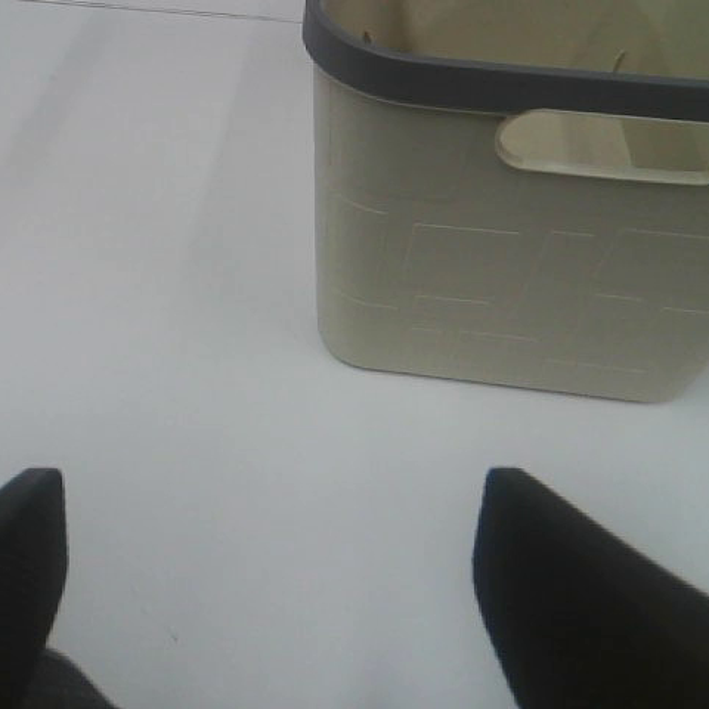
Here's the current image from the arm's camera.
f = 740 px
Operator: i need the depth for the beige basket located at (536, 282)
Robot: about 34.7 centimeters
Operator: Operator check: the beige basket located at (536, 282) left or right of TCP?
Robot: right
